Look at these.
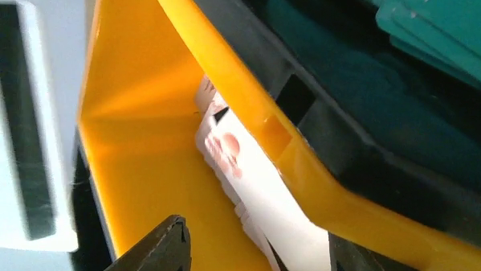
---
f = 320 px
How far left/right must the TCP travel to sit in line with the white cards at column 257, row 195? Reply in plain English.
Lining my fingers up with the white cards at column 257, row 195 takes a sideways move of 0.1 centimeters to the left.
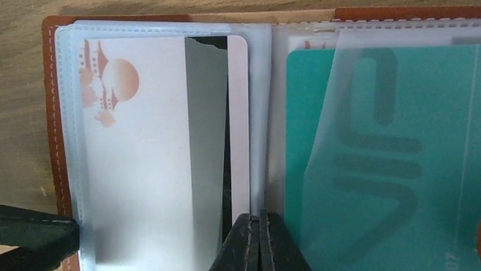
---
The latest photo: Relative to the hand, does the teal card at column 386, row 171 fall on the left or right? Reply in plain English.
The teal card at column 386, row 171 is positioned to the gripper's right.
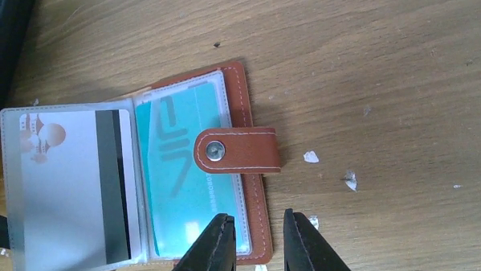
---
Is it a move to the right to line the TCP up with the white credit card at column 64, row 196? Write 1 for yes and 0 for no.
0
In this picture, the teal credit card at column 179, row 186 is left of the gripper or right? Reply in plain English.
The teal credit card at column 179, row 186 is positioned to the gripper's left.
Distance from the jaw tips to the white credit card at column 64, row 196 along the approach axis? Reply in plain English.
The forward distance from the fingertips along the tool axis to the white credit card at column 64, row 196 is 6.0 centimeters.
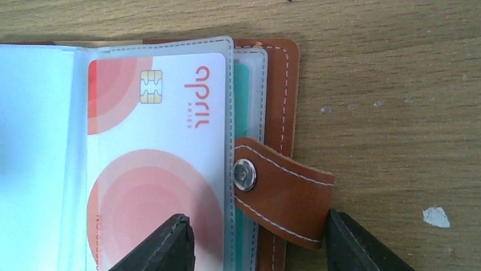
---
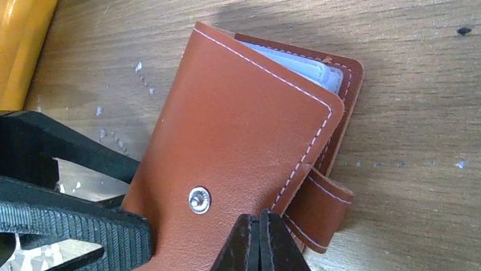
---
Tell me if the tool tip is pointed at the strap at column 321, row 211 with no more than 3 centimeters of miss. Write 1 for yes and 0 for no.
1
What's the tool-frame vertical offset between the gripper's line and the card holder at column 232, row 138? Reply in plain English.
In the wrist view, the vertical jog that puts the tool tip in line with the card holder at column 232, row 138 is 2.1 centimeters up.
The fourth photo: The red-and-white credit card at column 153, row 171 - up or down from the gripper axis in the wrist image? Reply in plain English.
In the wrist camera image, pointing straight at the red-and-white credit card at column 153, row 171 requires the gripper to move up.
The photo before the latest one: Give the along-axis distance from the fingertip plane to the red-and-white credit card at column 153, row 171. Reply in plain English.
The approach-axis offset between the TCP and the red-and-white credit card at column 153, row 171 is 1.6 centimeters.
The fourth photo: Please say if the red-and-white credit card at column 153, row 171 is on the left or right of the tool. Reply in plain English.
The side of the gripper that the red-and-white credit card at column 153, row 171 is on is the left.
